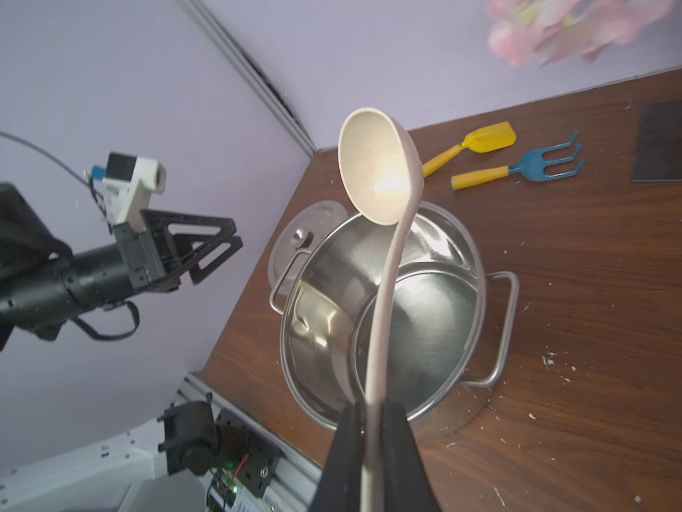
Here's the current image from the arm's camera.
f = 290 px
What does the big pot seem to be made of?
Shiny metal
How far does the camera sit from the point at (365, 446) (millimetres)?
About 77 millimeters
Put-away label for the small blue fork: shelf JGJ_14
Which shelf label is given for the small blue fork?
The small blue fork goes on shelf JGJ_14.
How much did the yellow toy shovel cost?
Can't tell from the photo
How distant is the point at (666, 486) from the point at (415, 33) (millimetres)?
About 731 millimeters
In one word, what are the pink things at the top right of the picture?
Flowers
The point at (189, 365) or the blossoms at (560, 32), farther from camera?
The point at (189, 365)
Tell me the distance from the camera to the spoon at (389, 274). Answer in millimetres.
About 134 millimeters
